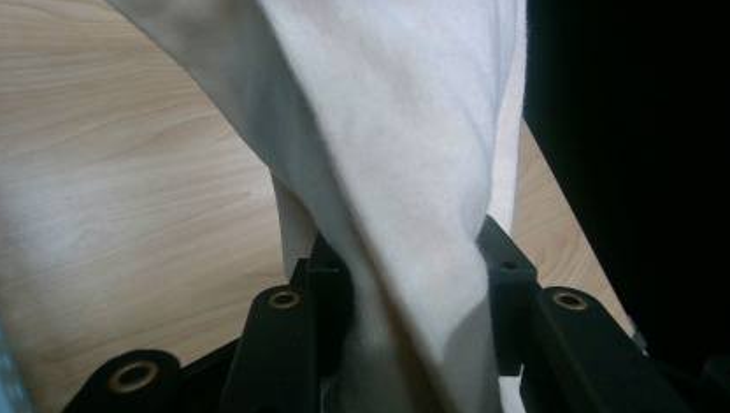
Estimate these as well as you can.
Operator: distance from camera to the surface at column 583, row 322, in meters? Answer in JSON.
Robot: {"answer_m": 0.062}
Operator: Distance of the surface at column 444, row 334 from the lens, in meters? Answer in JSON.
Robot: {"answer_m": 0.065}
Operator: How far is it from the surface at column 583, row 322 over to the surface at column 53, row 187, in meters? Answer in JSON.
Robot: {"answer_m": 0.283}
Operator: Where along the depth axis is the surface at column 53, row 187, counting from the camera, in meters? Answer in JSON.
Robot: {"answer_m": 0.231}
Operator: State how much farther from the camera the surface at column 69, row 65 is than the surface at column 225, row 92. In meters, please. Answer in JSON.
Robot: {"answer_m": 0.168}
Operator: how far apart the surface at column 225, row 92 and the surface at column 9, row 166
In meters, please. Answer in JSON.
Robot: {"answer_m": 0.222}
